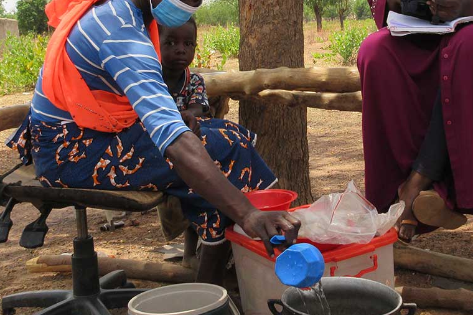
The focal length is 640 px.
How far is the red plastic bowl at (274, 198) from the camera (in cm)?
280.7
